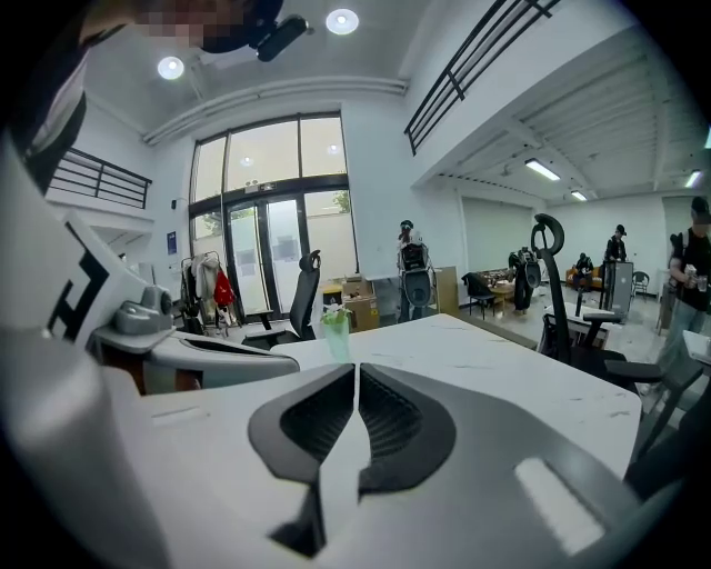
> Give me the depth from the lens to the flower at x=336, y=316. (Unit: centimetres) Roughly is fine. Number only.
46
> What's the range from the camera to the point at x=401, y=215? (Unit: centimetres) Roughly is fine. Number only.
284
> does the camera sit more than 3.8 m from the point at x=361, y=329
no
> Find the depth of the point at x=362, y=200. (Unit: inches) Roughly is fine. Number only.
110
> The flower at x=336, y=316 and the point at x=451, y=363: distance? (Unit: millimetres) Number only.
321
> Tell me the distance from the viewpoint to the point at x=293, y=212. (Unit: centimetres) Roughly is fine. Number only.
291
